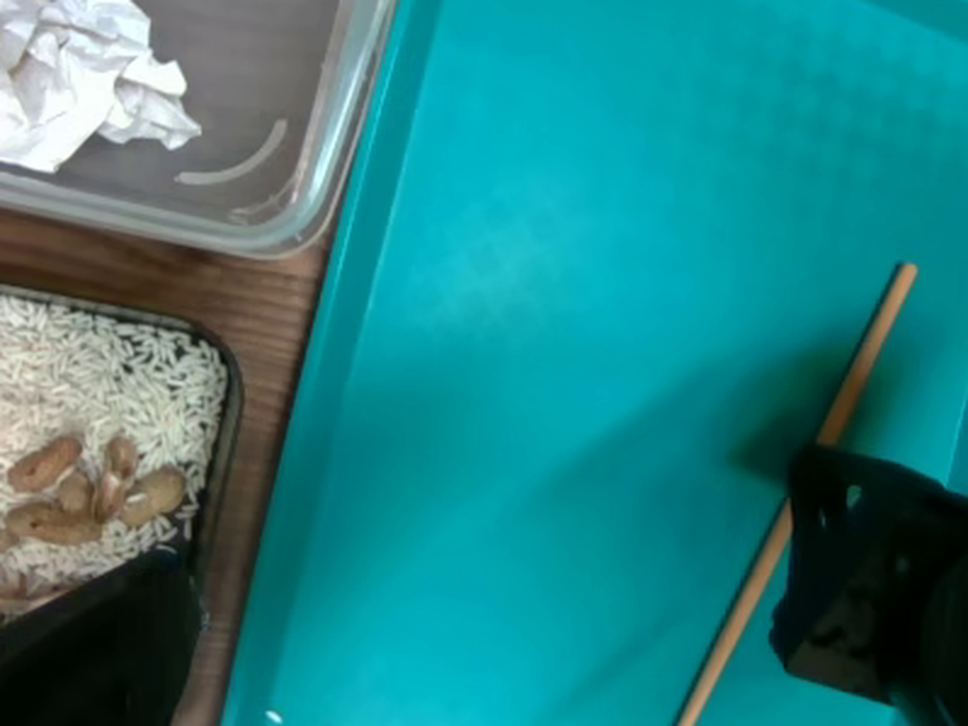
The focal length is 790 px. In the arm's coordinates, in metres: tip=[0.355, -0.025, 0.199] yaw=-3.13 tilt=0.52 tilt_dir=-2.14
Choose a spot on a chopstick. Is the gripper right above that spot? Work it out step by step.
Chopstick: pixel (852, 384)
Spot straight below the gripper: (404, 390)
Error right in the picture ~ 0.191 m
Error up in the picture ~ -0.003 m
Picture right, in the arm's axes = (cos(yaw), sin(yaw)) = (cos(-3.13), sin(-3.13)) = (-1.000, -0.012)
Picture up, in the arm's axes = (-sin(yaw), cos(yaw)) = (0.012, -1.000)
Move = error right * picture right + error up * picture up = 0.191 * (-1.000, -0.012) + (-0.003) * (0.012, -1.000) = (-0.191, 0.001) m
Target = tip + move = (0.355, -0.025) + (-0.191, 0.001) = (0.164, -0.024) m
Length of the move = sqrt((-0.191)**2 + 0.001**2) = 0.191 m
Lined up (within 0.02 m)? 0.191 >= 0.02, so no
